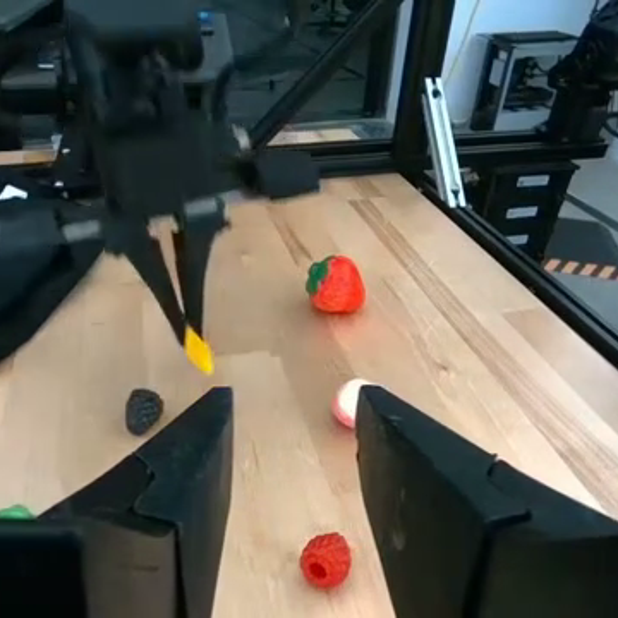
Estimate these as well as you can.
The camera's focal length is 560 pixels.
Distance from the end of the fingers to the strawberry at pixel (335, 284), please. (in mm) No need to be exact.
The strawberry at pixel (335, 284) is 323 millimeters away.

how much further does the gripper need to advance to be level with the dark berry at pixel (145, 402)
(in mm) No need to be exact.
204 millimeters more.

Relative to the hand, does the dark berry at pixel (145, 402) fall on the left or right?
I'm going with left.

